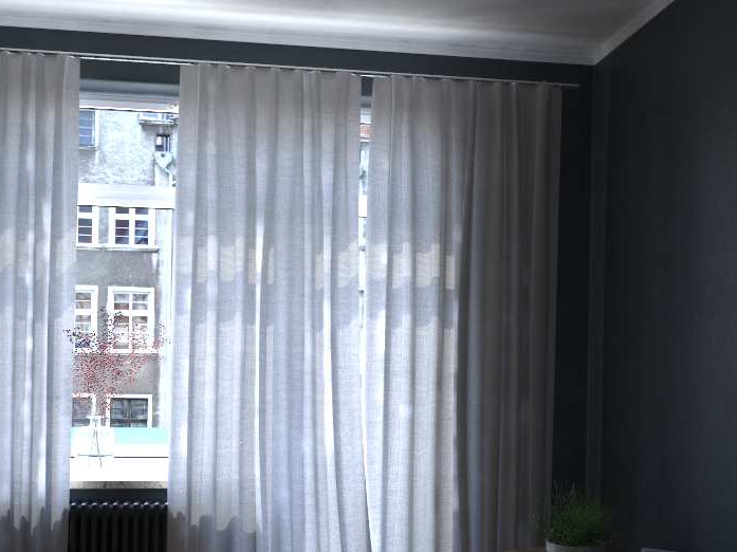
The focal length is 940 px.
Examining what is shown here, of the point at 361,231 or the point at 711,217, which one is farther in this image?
the point at 361,231

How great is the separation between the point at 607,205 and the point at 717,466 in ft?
5.27

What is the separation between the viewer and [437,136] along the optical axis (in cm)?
454

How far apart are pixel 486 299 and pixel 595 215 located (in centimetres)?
75

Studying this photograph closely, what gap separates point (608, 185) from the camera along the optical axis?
15.0ft

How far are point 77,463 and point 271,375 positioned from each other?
101cm

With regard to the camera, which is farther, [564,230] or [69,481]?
[564,230]

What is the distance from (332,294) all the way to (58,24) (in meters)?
1.80

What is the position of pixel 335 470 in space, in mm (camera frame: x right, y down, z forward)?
(-152, 900, 4310)

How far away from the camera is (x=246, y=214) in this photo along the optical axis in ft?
14.3

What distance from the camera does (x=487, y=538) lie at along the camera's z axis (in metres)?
4.39

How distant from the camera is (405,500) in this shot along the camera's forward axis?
4.41 metres

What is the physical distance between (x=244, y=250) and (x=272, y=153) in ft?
1.52

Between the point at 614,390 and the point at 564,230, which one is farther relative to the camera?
the point at 564,230

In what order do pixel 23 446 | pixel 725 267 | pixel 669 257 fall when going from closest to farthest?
pixel 725 267
pixel 669 257
pixel 23 446

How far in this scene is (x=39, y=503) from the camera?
4210 mm

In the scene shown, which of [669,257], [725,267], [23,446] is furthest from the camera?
[23,446]

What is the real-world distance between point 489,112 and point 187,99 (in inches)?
56.1

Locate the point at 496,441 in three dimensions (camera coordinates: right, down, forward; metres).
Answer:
(0.61, 0.79, 4.42)

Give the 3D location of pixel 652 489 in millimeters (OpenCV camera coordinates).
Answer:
(1207, 903, 3894)

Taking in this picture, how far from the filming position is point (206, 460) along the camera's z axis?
4315 mm

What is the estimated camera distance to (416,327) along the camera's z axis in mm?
4426

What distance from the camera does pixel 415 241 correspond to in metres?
4.45
